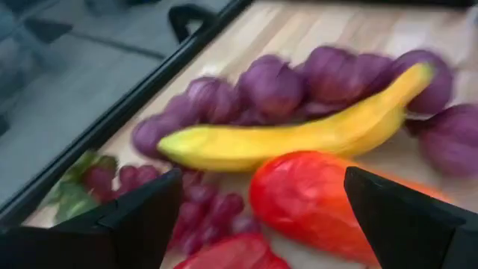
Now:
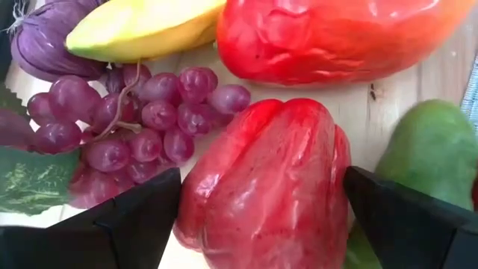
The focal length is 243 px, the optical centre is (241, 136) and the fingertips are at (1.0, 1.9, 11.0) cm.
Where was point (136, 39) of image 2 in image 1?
[200, 158]
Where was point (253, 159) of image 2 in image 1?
out of view
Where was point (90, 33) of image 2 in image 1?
[175, 143]
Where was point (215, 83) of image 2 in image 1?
[239, 209]
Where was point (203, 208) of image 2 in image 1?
out of view
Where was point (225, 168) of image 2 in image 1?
out of view
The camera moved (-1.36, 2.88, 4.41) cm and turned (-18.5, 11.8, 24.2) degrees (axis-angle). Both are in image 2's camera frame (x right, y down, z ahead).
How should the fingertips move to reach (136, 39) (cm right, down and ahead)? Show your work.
Match in image 1: (200, 158)
Lens distortion: small
Corrected for the turn = (200, 158) rotated by (18.5, -11.8, -24.2) degrees = (143, 107)
Parallax in y = 107 - 39 = 68 px
Pixels from centre = 107 - 136 = -29 px
Depth = (focal length × move down - pixels from centre × move ahead) / parallax = (243 × 2.88 - (-29) × 4.41) / 68 = (699.84 - (-127.89)) / 68 = 827.73 / 68 = 12.2 cm
Right of the camera = (x - centre x) × depth / focal length = (136 - 241) × 12.2 / 243 = -5.3 cm
Down from the camera = (y - centre y) × depth / focal length = (39 - 136) × 12.2 / 243 = -4.9 cm
Offset = (right, down, depth) - fingertips = (-5.3, -4.9, 12.2) - (1.0, 1.9, 11.0) = (-6.3, -6.8, 1.2) cm
If I closed now, would that point be between the fingertips? no
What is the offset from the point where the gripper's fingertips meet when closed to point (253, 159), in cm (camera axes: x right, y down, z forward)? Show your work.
Match in image 1: out of view, so can't triangulate
Depth by eye ≈ 9.3 cm
Right of the camera = (x - centre x) × depth / focal length = (253 - 241) × 9.3 / 243 = 0.5 cm
Down from the camera = (y - centre y) × depth / focal length = (159 - 136) × 9.3 / 243 = 0.9 cm
Offset = (right, down, depth) - fingertips = (0.5, 0.9, 9.3) - (1.0, 1.9, 11.0) = (-0.5, -1.0, -1.7) cm
If I closed now, would that point be between the fingertips? maybe
